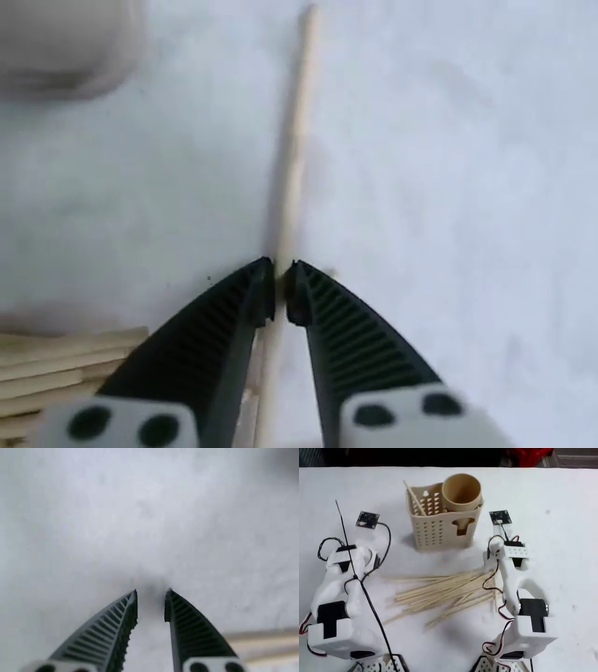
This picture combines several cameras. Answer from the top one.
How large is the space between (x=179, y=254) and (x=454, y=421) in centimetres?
9.6

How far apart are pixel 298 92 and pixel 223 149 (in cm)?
2.9

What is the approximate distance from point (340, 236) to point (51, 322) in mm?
99

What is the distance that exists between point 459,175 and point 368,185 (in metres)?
0.029

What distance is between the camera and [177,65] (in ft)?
0.421

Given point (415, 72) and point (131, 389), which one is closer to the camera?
point (131, 389)

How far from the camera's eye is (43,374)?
130mm

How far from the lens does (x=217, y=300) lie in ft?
0.373

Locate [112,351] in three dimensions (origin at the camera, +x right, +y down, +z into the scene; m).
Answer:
(-0.061, 0.040, 0.132)

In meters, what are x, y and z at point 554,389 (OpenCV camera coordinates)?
(0.087, 0.059, 0.150)

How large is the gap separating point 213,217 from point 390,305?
6.7 cm

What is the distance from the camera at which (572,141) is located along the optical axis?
0.139 m

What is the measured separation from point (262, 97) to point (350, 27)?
0.114 feet

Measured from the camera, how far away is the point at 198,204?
13.6 centimetres

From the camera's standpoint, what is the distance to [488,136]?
0.444 ft

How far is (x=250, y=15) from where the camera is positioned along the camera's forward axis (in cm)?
12.8

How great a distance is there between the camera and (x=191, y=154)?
0.133 metres

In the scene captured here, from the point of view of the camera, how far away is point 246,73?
130 mm

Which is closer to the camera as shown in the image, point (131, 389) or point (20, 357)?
point (131, 389)

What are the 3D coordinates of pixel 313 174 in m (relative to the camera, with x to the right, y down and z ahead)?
(0.001, -0.016, 0.138)
